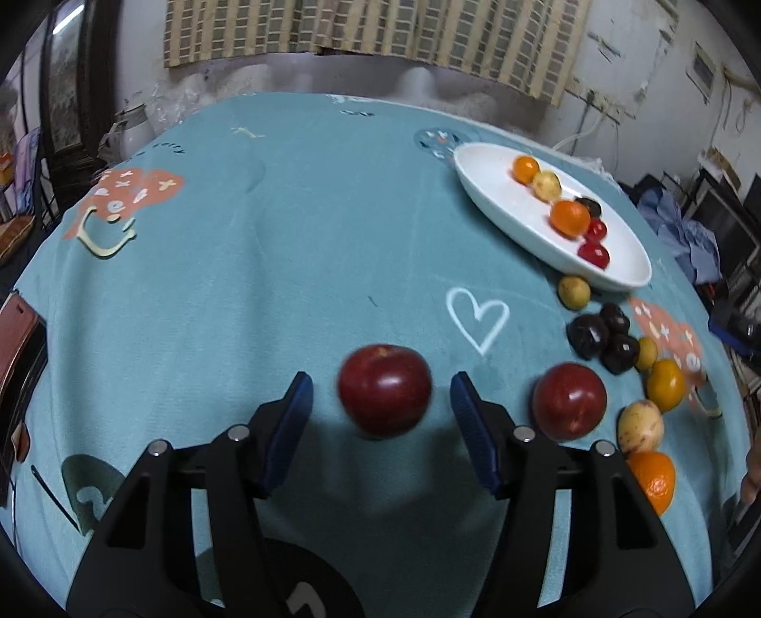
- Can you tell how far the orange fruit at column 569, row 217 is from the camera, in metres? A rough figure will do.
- 0.24 m
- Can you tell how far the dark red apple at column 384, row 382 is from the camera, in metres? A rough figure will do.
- 0.09 m
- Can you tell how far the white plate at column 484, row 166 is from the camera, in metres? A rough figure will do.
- 0.31 m
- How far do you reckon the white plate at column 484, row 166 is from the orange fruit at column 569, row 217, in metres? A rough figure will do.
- 0.12 m
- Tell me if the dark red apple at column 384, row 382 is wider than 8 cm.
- no
